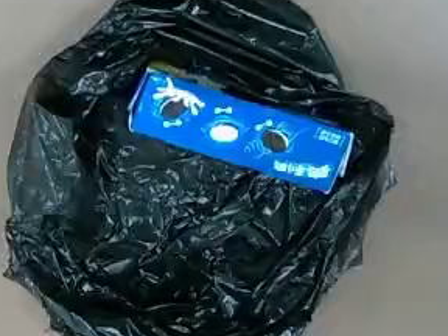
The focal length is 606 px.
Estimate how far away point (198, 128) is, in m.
0.480
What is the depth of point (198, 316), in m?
0.587
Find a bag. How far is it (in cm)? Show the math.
Location: (181, 260)
Opposite edges: (50, 324), (332, 57)
Apparent span = √((332 - 50)² + (324 - 57)²) = 388 px
Actual span ≈ 34.1 cm
Distance from the camera = focal length · actual span / apparent span = 606 · 34.1 / 388 = 53.3 cm
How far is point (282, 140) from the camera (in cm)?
48.6
